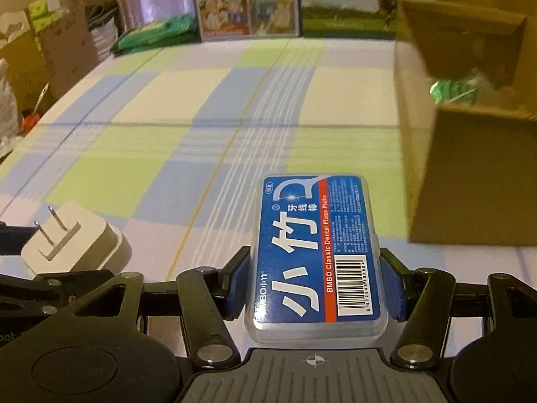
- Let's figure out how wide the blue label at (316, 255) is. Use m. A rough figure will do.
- It measures about 0.04 m.
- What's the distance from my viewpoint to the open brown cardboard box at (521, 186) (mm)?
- Looks like 217 mm.
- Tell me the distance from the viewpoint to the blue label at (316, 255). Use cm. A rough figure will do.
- About 12 cm.
